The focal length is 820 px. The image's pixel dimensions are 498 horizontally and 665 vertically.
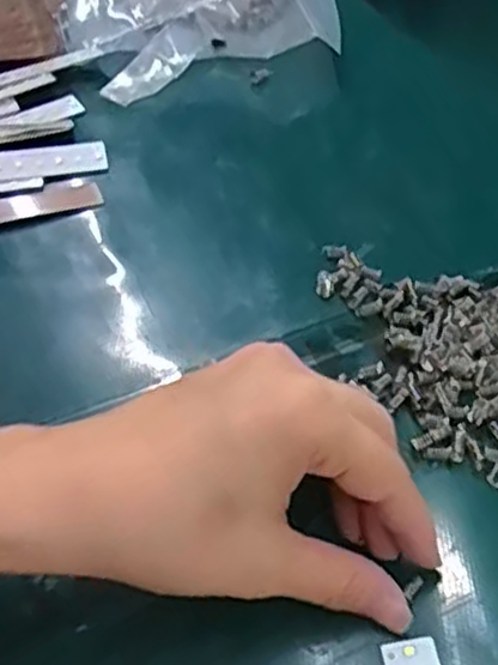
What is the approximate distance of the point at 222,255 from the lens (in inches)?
15.01

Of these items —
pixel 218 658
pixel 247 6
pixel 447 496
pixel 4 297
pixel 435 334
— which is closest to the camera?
pixel 218 658

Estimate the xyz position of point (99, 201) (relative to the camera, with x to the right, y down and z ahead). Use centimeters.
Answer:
(-7.4, -6.5, 41.3)

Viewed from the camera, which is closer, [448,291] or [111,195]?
[448,291]

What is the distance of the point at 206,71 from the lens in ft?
1.64

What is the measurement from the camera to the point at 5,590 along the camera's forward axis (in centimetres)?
27.4

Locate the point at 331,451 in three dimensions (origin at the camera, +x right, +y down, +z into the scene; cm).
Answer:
(2.4, 3.4, 23.2)

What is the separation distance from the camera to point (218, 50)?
511 mm

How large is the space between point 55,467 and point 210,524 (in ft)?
0.15

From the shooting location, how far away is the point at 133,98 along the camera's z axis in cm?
47.9

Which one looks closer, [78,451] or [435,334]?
[78,451]

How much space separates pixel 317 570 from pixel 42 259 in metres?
0.21

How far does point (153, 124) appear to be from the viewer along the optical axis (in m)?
0.46

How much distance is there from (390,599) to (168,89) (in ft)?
1.10

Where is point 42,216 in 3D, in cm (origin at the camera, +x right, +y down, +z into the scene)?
(-10.1, -5.6, 40.5)

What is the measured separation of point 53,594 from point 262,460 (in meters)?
0.10

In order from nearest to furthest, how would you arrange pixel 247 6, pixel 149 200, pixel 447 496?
pixel 447 496 → pixel 149 200 → pixel 247 6

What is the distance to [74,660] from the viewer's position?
257 millimetres

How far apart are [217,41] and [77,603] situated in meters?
0.36

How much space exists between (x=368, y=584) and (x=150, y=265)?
18.9 cm

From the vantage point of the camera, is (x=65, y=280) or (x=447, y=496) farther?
(x=65, y=280)

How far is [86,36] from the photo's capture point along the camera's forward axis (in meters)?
0.51

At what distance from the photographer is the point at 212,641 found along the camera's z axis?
0.26 metres
